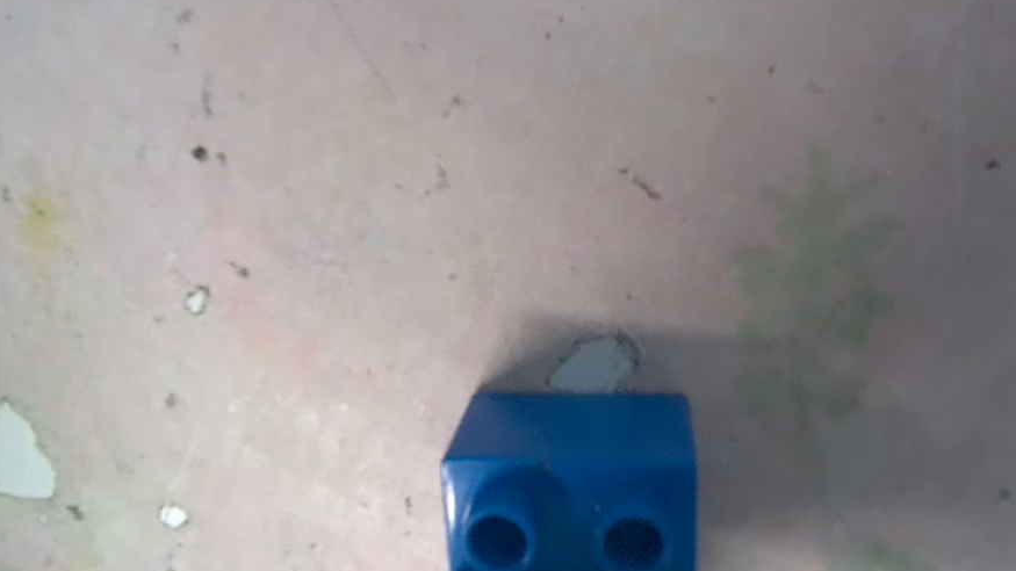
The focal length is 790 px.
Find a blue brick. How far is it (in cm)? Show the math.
Location: (569, 472)
Endpoints: (444, 490), (696, 490)
Size in pixels = 696 - 444 = 252 px
Real size ≈ 3.1 cm
Distance = focal length * real size / size in pixels = 790 * 3.1 / 252 = 9.7 cm
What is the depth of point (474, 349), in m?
0.118
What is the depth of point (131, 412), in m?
0.128
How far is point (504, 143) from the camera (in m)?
0.110
